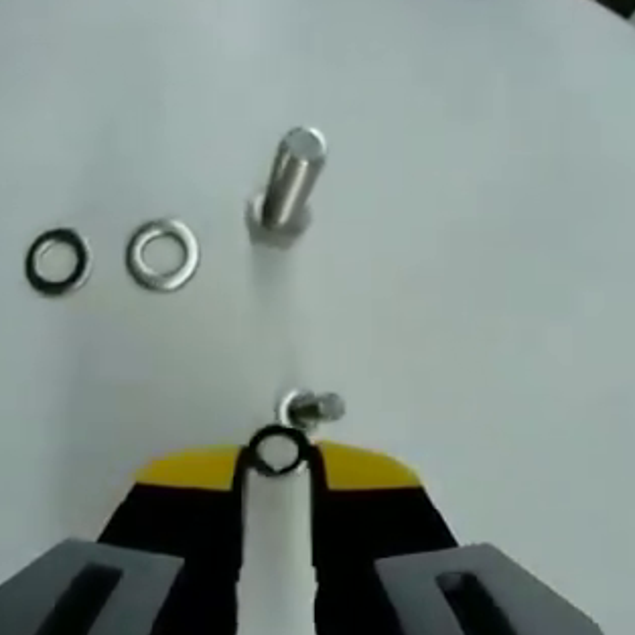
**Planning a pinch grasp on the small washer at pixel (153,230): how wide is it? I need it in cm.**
3.5 centimetres or so.

